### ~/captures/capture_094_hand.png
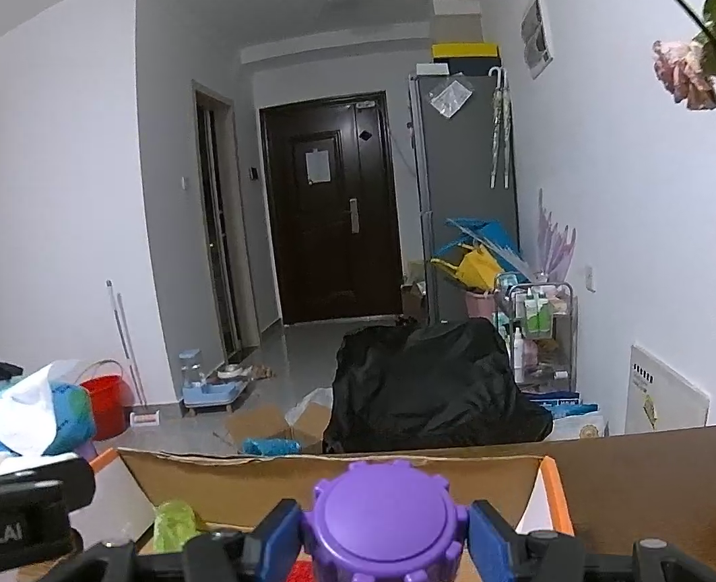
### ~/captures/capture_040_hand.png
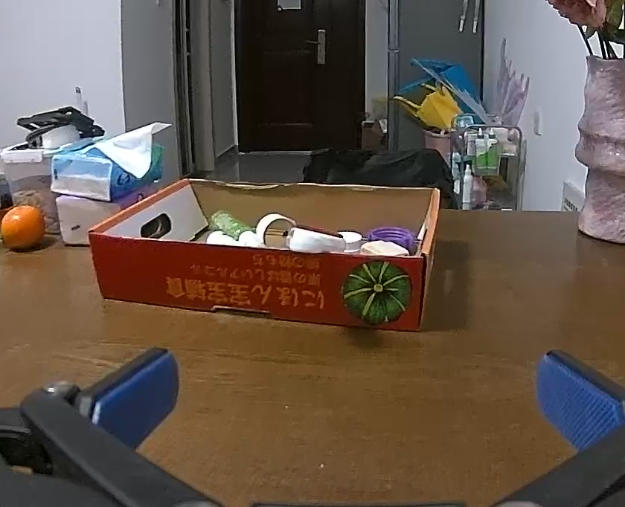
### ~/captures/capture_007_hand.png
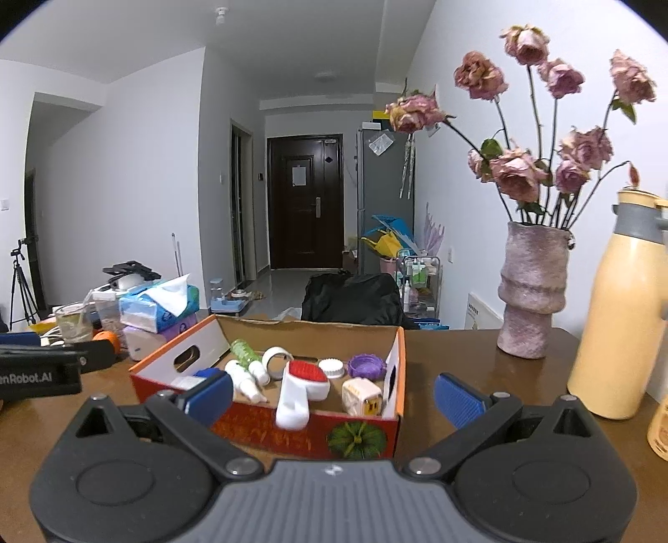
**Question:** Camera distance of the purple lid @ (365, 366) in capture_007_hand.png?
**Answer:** About 1.5 feet.

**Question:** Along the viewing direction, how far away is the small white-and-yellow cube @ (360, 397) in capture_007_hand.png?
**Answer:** About 1.1 feet.

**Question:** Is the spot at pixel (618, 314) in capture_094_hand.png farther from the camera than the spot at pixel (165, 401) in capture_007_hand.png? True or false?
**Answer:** True.

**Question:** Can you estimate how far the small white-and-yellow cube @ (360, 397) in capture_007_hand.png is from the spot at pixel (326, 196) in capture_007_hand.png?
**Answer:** About 14.9 feet.

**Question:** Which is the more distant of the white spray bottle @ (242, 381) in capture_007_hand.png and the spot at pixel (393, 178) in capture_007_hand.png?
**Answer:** The spot at pixel (393, 178) in capture_007_hand.png.

